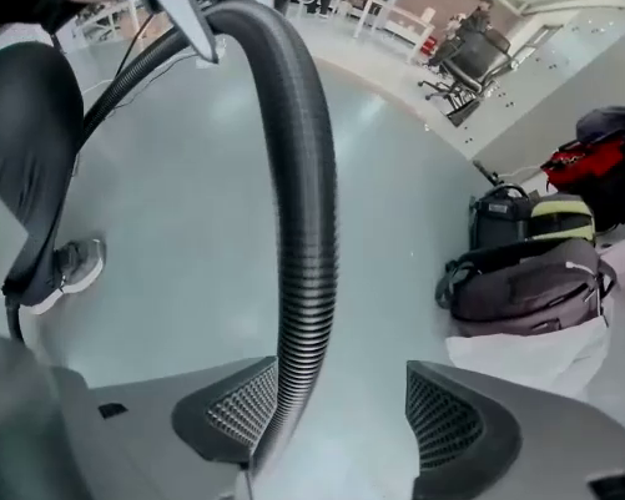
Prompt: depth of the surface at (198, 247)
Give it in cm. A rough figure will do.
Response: That's 38 centimetres.

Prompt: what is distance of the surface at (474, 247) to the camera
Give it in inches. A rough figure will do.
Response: It's 21 inches away.

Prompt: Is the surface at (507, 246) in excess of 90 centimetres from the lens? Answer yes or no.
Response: no

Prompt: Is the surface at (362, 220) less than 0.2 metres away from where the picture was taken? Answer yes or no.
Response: no

